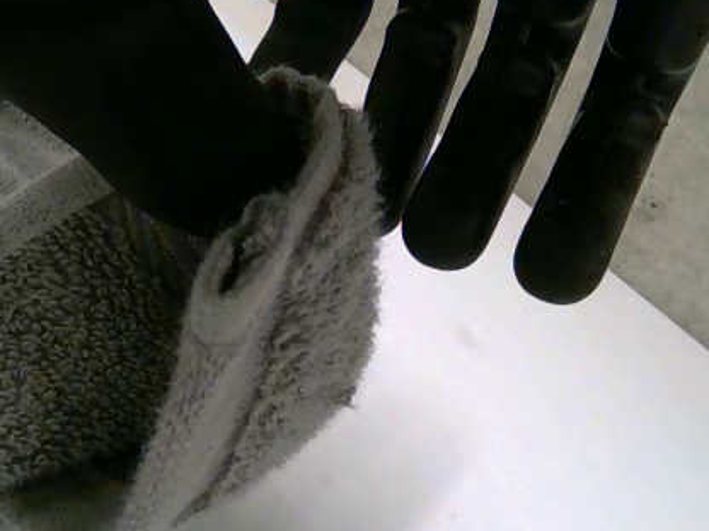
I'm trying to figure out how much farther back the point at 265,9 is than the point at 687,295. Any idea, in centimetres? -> 14.9 cm
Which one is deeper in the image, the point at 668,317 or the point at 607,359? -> the point at 668,317
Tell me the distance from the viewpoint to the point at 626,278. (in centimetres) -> 69.3 cm
